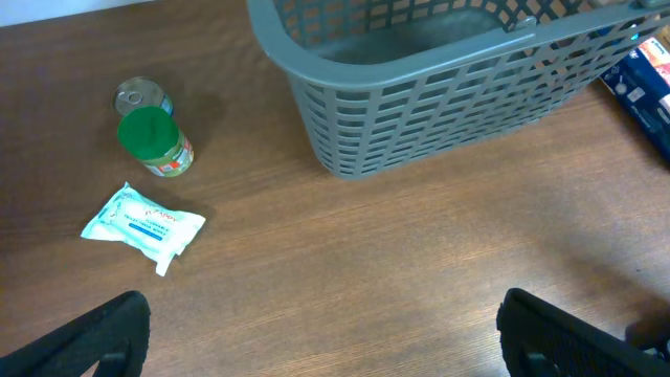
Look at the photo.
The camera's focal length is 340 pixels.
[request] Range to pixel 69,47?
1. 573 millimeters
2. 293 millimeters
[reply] 1. 573 millimeters
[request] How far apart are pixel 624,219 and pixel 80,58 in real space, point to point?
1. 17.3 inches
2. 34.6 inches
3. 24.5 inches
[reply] 2. 34.6 inches
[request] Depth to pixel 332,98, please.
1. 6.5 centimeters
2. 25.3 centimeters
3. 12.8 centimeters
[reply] 2. 25.3 centimeters
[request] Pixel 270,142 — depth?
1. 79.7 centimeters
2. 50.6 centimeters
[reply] 2. 50.6 centimeters
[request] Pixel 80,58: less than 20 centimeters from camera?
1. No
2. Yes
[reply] 1. No
